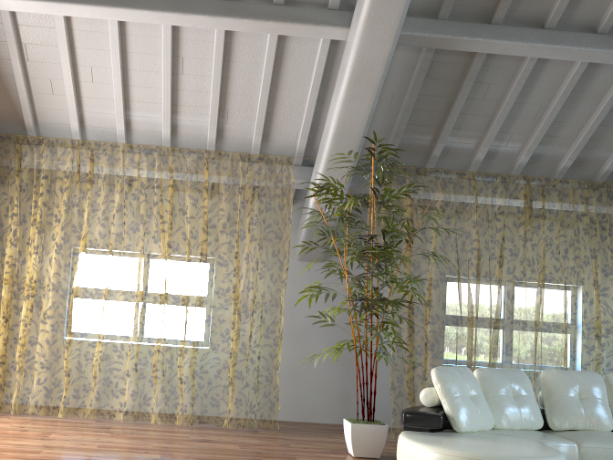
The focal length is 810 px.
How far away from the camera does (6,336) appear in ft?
69.9

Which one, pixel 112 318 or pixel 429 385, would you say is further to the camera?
pixel 112 318

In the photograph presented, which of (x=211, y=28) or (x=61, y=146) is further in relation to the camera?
(x=61, y=146)

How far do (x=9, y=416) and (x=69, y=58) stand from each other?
10.4ft

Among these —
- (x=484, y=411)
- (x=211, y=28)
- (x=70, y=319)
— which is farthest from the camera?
(x=70, y=319)

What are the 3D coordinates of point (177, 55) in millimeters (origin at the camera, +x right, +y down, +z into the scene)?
(-1086, -1471, 6745)

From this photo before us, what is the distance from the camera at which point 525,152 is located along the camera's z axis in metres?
7.82

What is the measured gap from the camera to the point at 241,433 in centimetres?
709

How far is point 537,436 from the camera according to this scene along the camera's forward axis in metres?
5.36

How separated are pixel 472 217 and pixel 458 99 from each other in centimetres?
623

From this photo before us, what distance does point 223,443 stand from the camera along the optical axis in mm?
6497

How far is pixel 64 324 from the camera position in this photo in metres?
15.1

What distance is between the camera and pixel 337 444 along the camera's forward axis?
6958 mm

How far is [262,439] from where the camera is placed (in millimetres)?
6868

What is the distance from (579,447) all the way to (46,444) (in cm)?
366

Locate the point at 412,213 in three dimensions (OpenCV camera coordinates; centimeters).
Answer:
(174, -28, 1349)

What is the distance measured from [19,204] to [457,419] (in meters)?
12.3

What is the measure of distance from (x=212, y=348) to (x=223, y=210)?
8.11 feet

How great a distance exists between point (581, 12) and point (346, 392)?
4.25m

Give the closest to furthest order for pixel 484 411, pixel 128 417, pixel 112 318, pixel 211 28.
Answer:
pixel 484 411
pixel 211 28
pixel 128 417
pixel 112 318

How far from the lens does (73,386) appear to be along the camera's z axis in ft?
47.7

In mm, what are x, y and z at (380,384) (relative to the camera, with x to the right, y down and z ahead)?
(764, 1601, 8464)

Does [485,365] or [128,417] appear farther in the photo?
[128,417]
